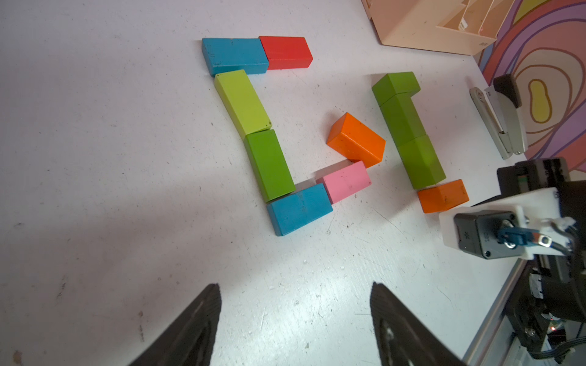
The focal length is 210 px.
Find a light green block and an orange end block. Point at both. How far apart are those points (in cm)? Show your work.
Light green block: pixel (242, 104), depth ≈ 19.3 cm
Orange end block: pixel (442, 196), depth ≈ 25.7 cm
Gap in the image plane ≈ 25.0 cm
Depth gap = 25.7 - 19.3 = 6.4 cm
Total distance = sqrt(gap in the image plane^2 + depth gap^2) = sqrt(25.0^2 + 6.4^2) = 25.8 cm
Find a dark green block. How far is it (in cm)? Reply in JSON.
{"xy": [269, 165], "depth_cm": 18.9}
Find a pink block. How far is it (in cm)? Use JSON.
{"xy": [345, 180], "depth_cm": 21.9}
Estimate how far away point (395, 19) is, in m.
0.307
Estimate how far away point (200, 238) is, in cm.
16.4
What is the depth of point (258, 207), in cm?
18.9
